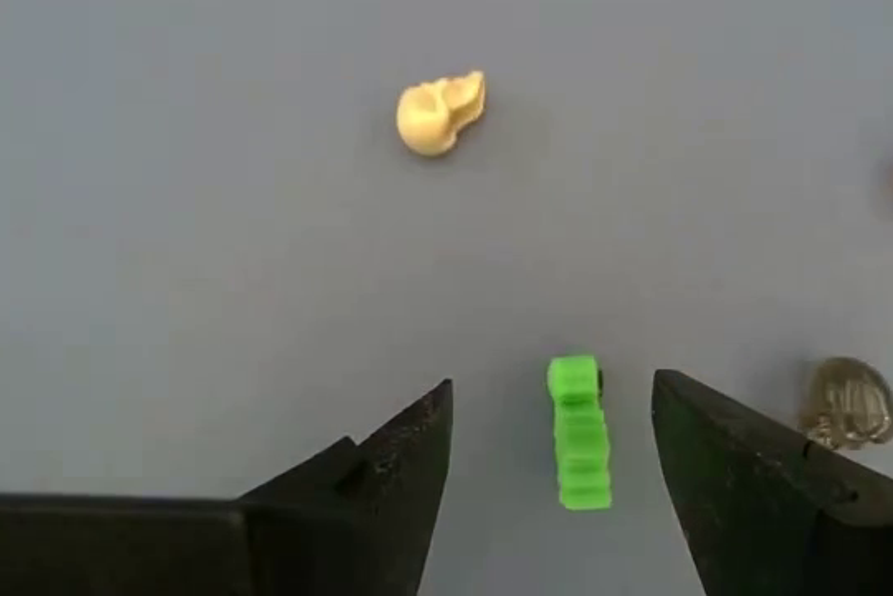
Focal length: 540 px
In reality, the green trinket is 1.2 centimeters wide.
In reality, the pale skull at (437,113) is 1.6 centimeters wide.
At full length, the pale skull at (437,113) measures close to 2.3 centimeters.
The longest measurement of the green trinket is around 3.4 centimeters.
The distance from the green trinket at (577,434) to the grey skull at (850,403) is 6.3 centimeters.
